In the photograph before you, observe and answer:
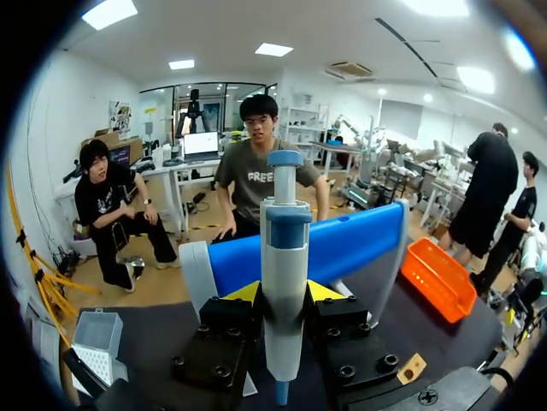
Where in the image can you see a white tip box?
(95, 342)

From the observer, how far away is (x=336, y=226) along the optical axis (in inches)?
6.57

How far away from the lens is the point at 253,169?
0.930 metres

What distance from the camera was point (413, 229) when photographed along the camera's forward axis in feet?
7.186

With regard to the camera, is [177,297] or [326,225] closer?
[326,225]

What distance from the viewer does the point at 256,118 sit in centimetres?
74.5

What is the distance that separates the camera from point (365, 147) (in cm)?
245.2

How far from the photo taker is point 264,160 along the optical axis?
915 mm

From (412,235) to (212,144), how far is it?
8.975 feet

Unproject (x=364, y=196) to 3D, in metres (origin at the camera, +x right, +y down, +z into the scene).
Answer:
(1.195, -0.252, 2.431)

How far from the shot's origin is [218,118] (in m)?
4.733

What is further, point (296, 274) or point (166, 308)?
point (166, 308)

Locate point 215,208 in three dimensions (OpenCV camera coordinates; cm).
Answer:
(-86.6, -7.1, 227.1)

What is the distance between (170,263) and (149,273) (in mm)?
238

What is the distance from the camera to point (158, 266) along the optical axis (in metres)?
1.296

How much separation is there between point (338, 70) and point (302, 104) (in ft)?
4.208

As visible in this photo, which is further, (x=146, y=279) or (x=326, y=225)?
(x=146, y=279)

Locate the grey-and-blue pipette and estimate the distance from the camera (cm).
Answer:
(285, 256), 8.6 cm

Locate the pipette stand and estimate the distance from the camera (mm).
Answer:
(350, 243), 179 mm

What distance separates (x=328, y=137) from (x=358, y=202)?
2.864 metres
